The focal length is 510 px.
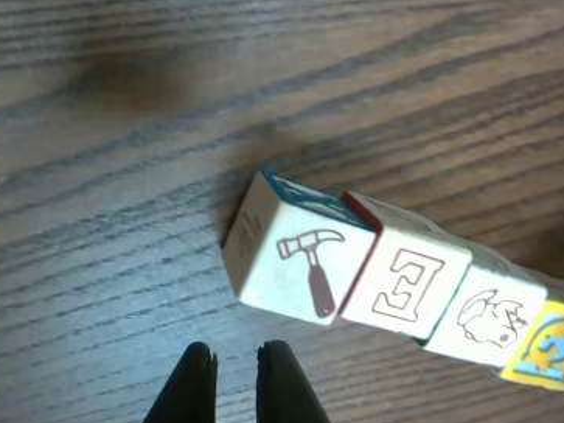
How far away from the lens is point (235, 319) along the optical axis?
172 mm

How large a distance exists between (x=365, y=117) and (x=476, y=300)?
6.3cm

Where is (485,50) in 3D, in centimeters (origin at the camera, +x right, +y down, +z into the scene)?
(6.1, -4.9, 15.8)

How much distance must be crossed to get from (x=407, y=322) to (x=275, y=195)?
55 millimetres

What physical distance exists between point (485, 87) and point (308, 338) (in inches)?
3.99

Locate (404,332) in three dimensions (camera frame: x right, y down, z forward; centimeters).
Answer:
(3.5, 3.5, 15.2)

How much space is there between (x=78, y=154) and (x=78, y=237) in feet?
0.084

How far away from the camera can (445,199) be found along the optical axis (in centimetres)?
17.5

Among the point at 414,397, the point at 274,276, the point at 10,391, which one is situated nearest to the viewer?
the point at 274,276

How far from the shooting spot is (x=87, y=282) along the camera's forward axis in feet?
0.502

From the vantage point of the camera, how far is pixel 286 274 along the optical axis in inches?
5.32

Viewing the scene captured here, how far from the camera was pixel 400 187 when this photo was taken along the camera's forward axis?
0.169 metres

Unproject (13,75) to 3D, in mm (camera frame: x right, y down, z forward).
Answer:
(-71, -36, 125)

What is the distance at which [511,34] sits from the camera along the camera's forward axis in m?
0.159

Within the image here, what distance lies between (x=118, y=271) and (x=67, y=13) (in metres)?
0.077

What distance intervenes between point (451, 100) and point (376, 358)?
0.096m

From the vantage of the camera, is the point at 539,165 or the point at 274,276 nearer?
the point at 274,276

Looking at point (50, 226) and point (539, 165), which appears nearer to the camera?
point (50, 226)

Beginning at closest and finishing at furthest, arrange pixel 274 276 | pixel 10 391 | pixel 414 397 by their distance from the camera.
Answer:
pixel 274 276, pixel 10 391, pixel 414 397

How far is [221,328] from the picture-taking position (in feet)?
0.564

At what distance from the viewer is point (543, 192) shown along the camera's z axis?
7.26 inches

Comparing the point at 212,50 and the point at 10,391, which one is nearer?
the point at 212,50

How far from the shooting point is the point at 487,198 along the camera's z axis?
0.179 meters
